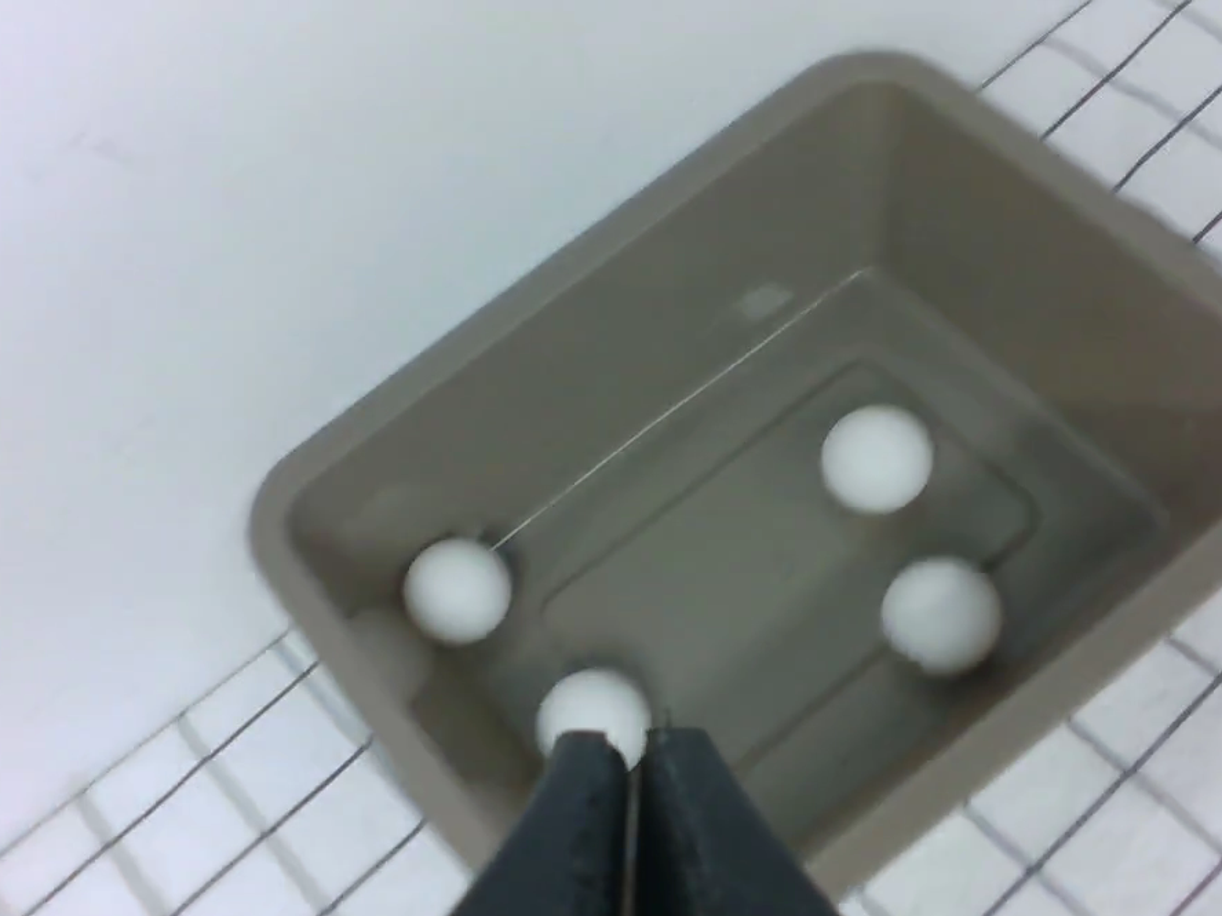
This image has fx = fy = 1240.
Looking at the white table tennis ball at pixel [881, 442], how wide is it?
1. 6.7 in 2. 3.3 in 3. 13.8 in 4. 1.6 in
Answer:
4
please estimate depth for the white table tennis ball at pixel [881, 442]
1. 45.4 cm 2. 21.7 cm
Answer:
1
